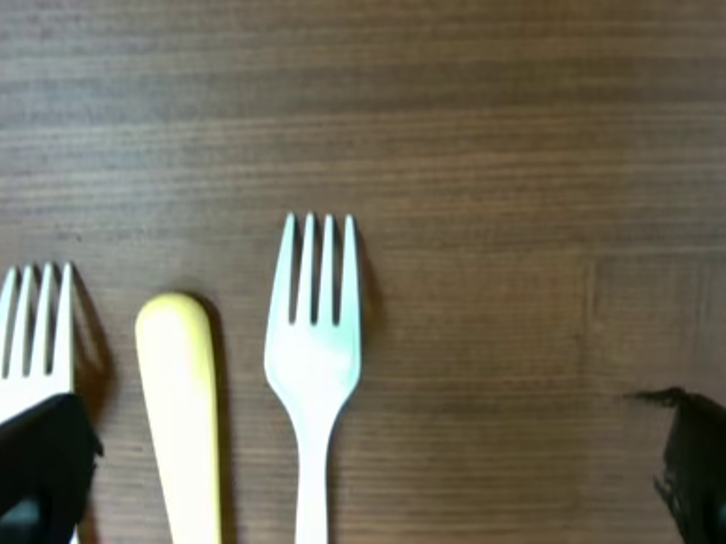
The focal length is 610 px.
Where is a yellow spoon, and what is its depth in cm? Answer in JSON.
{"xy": [171, 319], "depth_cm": 18.0}
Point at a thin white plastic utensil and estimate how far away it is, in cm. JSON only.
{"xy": [314, 347], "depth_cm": 18.0}
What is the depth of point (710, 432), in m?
0.08
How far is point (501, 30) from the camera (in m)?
0.18
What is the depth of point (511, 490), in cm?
19.0
